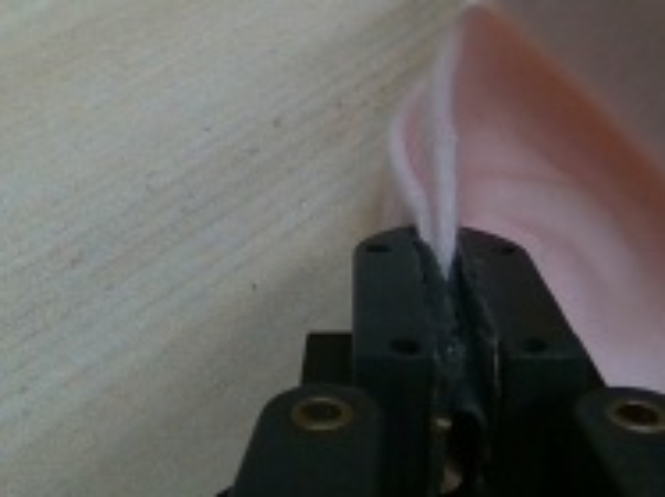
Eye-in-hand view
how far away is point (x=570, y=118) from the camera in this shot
Approximately 11.6 cm.

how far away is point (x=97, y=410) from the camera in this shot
Approximately 10.5 cm.

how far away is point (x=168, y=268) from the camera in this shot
Approximately 11.5 cm.

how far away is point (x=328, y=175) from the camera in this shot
Approximately 12.5 cm.

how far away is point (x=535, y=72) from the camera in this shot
Approximately 11.9 cm.

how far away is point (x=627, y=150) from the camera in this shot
Approximately 11.6 cm.

